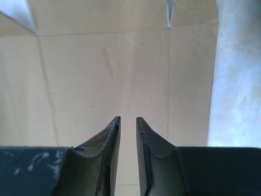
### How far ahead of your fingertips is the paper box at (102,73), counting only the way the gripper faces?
About 9.6 cm along the axis.

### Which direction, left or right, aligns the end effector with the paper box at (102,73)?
Left, no doubt.

